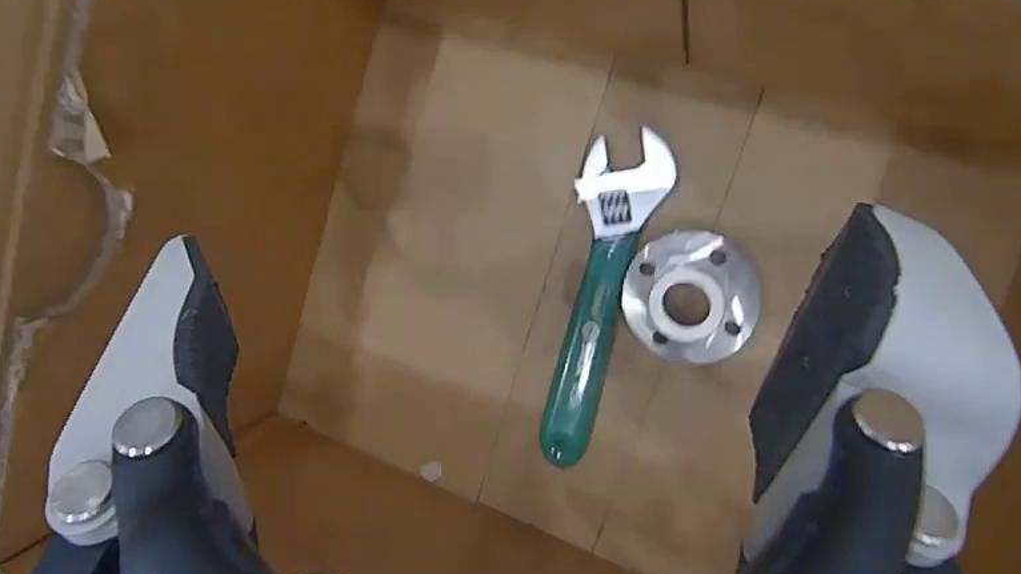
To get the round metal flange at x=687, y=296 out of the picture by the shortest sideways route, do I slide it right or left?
right
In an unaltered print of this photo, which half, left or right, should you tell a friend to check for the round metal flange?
right
